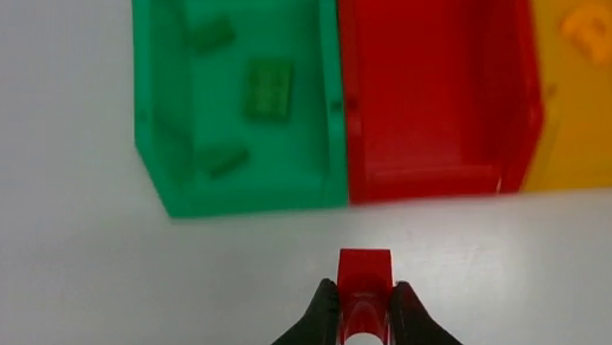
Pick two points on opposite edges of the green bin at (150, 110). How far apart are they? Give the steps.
Real span ≈ 11.9 cm
Edge pixels: (135, 76), (340, 69)
Span in the image = sqrt((340 - 135)^2 + (76 - 69)^2) = 205 px
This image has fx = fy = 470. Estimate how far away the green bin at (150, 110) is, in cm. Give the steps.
Depth = focal length * real span / span in the image = 470 * 11.9 / 205 = 27.3 cm
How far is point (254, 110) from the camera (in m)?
0.34
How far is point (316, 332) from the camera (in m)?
0.10
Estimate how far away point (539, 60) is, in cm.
28.5
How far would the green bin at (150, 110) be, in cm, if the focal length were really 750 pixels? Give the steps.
Depth = focal length * real span / span in the image = 750 * 11.9 / 205 = 43.5 cm
